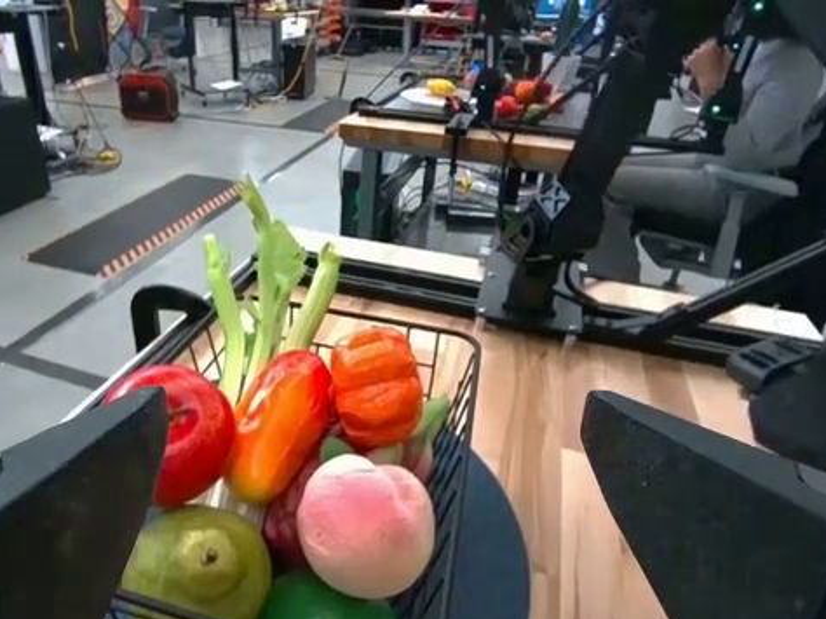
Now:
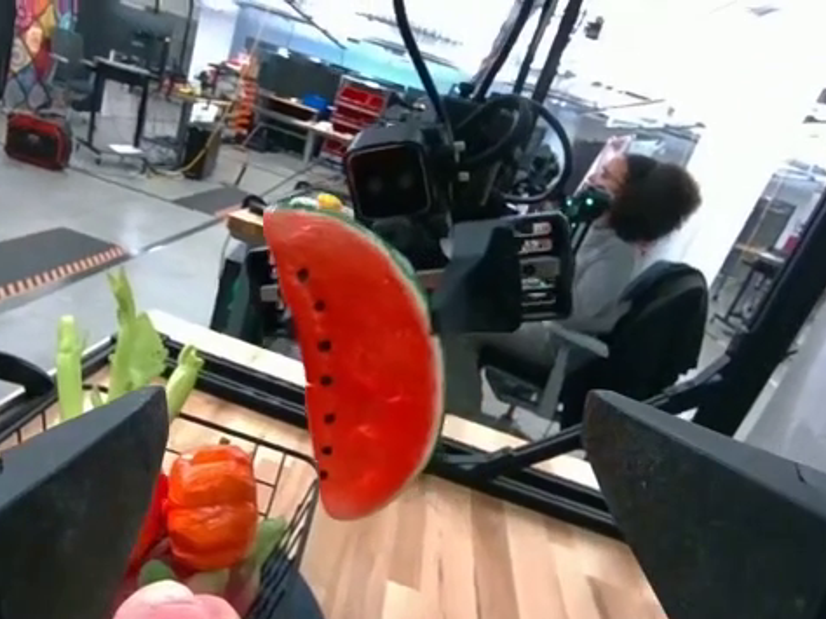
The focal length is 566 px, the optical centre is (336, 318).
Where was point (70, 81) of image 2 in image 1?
[163, 29]
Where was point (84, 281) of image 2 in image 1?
[216, 220]
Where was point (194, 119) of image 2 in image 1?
[285, 37]
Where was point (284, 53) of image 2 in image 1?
out of view
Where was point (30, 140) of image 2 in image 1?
[141, 97]
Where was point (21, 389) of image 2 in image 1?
[184, 315]
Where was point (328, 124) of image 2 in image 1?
[423, 6]
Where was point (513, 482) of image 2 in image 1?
[690, 339]
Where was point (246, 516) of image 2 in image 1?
[412, 391]
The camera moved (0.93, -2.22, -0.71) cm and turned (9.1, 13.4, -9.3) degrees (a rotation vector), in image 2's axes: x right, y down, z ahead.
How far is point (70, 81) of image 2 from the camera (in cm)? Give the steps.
Match in image 1: (163, 29)
Lens distortion: small
Corrected for the turn = (163, 29) rotated by (-9.1, -13.4, 9.3) degrees = (69, 79)
Shift in y = 79 − 81 = -2 px, too small to triangulate
Estimated depth ≈ 501.1 cm
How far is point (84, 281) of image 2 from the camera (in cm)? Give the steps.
Match in image 1: (216, 220)
Lens distortion: small
Corrected for the turn = (216, 220) rotated by (-9.1, -13.4, 9.3) degrees = (83, 277)
Shift in y = 277 − 281 = -4 px, too small to triangulate
Estimated depth ≈ 315.1 cm
